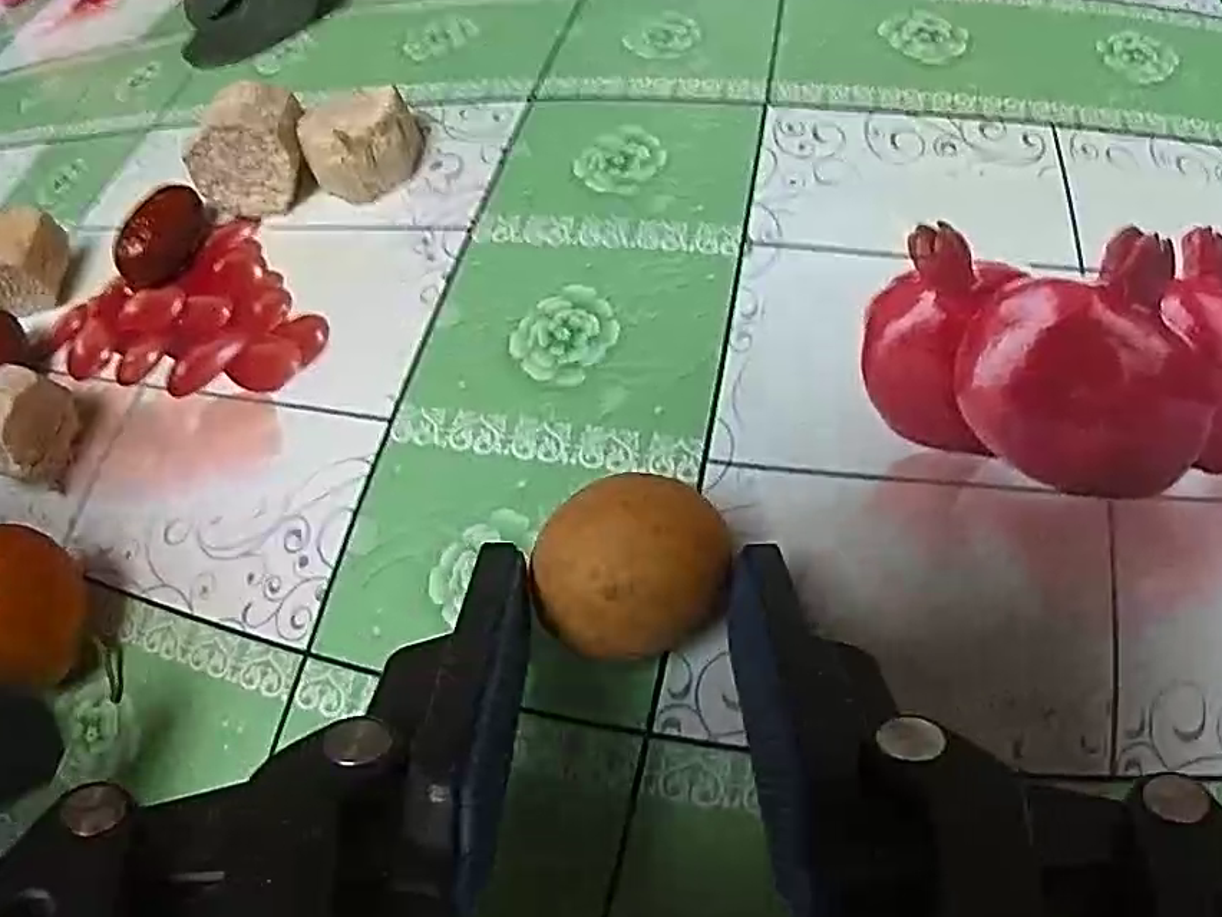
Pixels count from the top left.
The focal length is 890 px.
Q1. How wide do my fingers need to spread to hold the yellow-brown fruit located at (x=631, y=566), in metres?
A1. approximately 0.027 m

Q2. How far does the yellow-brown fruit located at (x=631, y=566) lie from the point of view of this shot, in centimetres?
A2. approximately 11.1 cm

